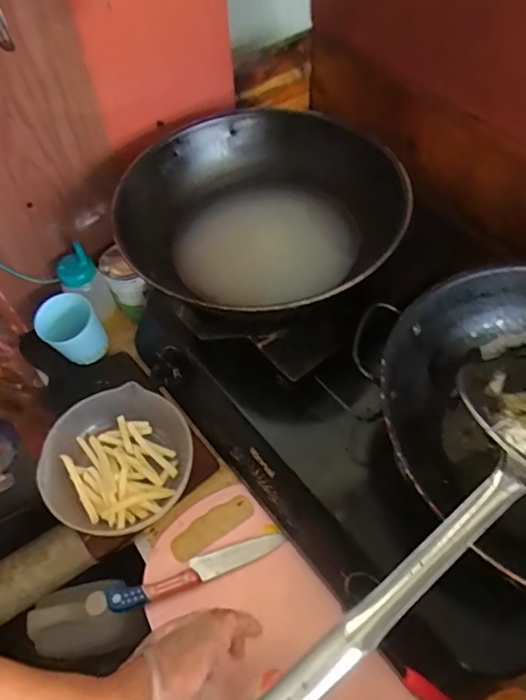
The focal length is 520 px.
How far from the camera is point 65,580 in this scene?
1.070m

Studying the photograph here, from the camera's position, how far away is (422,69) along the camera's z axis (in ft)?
2.652

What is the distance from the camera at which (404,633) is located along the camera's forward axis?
1.605 ft

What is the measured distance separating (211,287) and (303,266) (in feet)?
0.379

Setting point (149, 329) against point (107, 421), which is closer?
point (107, 421)

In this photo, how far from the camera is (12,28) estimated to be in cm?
50.5

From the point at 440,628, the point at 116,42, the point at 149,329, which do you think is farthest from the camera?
the point at 149,329

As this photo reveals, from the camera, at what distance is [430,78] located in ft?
2.697

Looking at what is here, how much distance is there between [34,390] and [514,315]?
2.336 feet

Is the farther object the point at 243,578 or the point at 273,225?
the point at 273,225

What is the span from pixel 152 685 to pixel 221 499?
253mm

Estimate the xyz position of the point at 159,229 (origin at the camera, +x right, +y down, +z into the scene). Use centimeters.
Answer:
(-12.9, -15.0, 64.7)

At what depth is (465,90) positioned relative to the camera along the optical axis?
84.3cm

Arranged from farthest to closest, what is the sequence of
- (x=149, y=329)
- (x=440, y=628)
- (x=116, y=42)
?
(x=149, y=329) → (x=116, y=42) → (x=440, y=628)

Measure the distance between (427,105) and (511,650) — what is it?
1.869 ft

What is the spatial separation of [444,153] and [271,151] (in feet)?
0.677

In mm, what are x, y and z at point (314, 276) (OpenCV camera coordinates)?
(62, -89, 626)

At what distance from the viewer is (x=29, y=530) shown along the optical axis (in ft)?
4.192

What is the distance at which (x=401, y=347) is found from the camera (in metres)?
0.488

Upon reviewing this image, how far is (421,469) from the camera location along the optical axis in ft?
1.749

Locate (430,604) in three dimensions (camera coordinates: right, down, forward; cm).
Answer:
(15.8, 24.0, 49.1)

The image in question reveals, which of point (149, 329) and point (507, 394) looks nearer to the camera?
point (507, 394)

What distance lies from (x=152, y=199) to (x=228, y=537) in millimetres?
413
